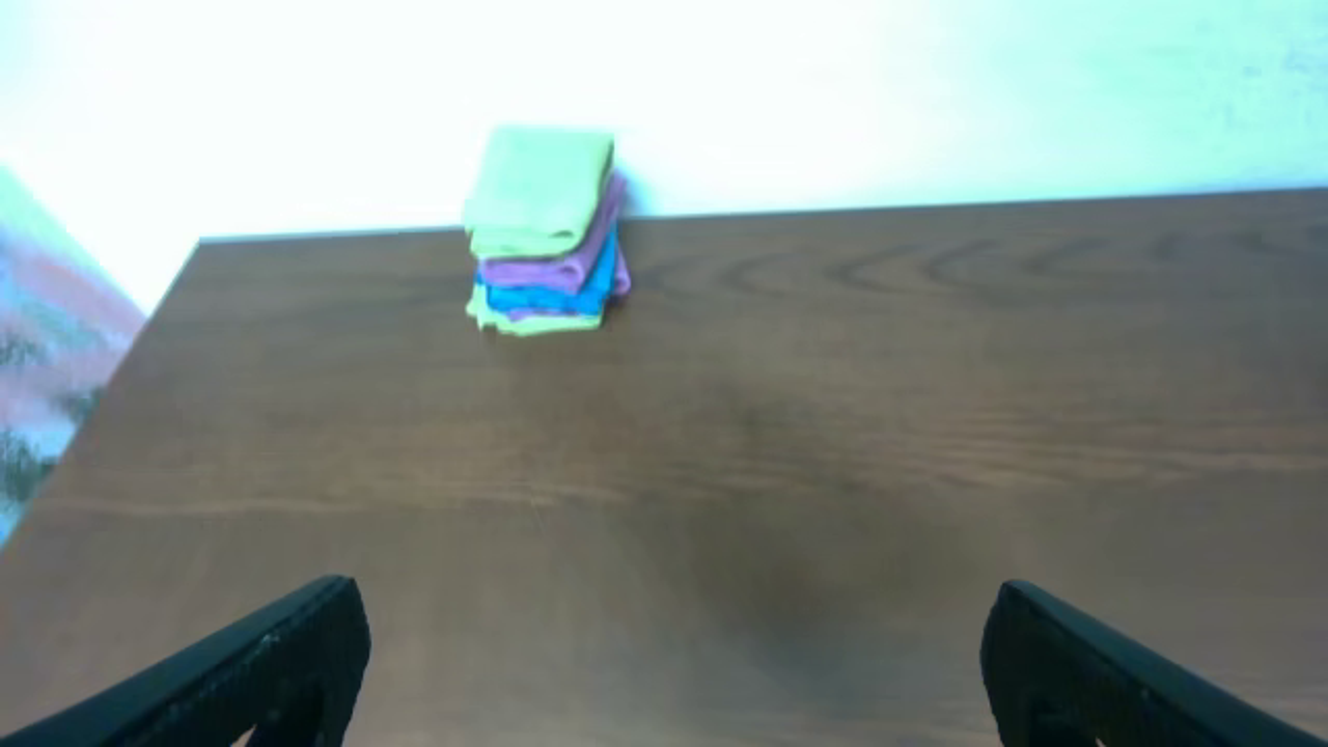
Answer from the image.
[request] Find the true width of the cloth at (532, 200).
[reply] Best guess: 4.2 inches.
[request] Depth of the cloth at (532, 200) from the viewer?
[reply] That's 22.1 inches.
